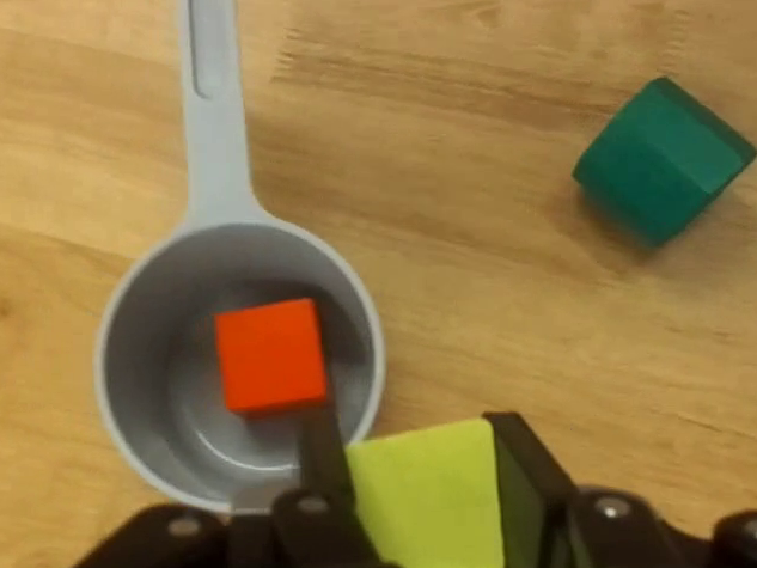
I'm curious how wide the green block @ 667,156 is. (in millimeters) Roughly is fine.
37
